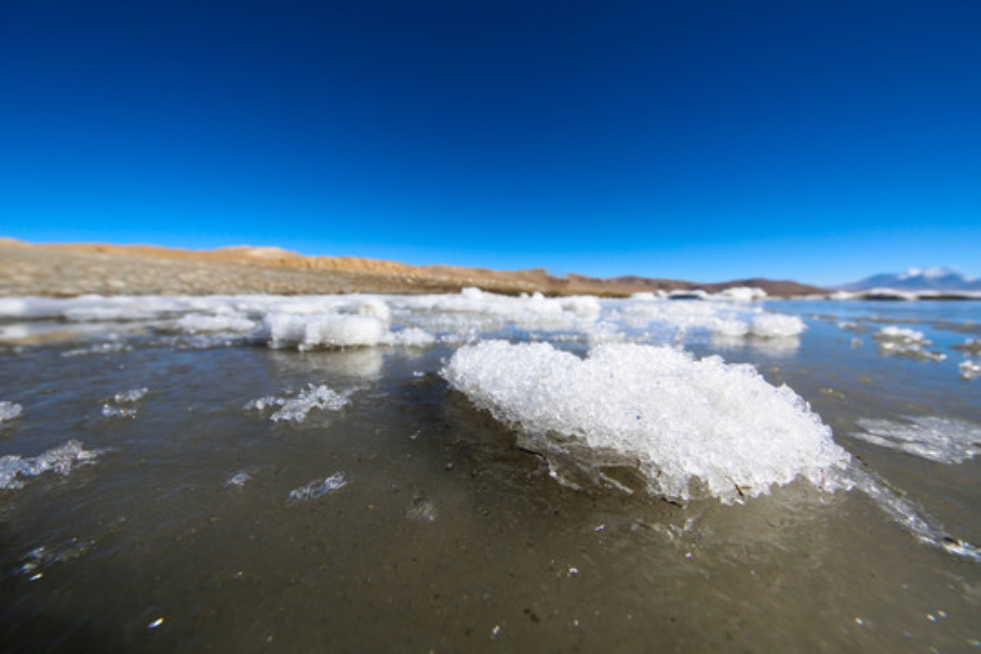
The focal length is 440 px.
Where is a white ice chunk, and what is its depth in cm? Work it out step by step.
Position in the image: (653, 418)
Edges: (442, 371), (845, 458)
Size in pixels = sqrt((845 - 442)^2 + (458 - 371)^2) = 412 px
Physical size ≈ 25.8 cm
Depth = focal length * physical size / size in pixels = 440 * 25.8 / 412 = 27.6 cm
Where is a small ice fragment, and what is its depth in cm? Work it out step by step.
Position in the image: (302, 404)
Edges: (246, 407), (349, 400)
Size in pixels = sqrt((349 - 246)^2 + (407 - 400)^2) = 103 px
Physical size ≈ 8.4 cm
Depth = focal length * physical size / size in pixels = 440 * 8.4 / 103 = 35.9 cm
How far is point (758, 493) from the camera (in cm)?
23.1
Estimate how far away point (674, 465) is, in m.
0.24
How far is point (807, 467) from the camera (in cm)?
25.2
